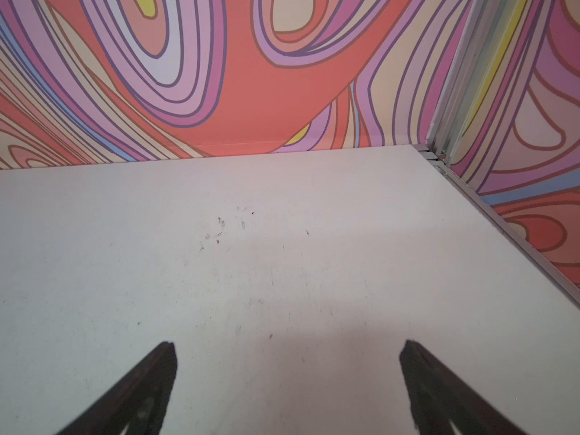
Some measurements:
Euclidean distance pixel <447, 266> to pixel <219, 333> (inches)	8
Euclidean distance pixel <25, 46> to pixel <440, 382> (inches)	22
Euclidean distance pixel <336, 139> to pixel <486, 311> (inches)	13
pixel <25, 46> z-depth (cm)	33
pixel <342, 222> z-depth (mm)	281
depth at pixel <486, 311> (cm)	20
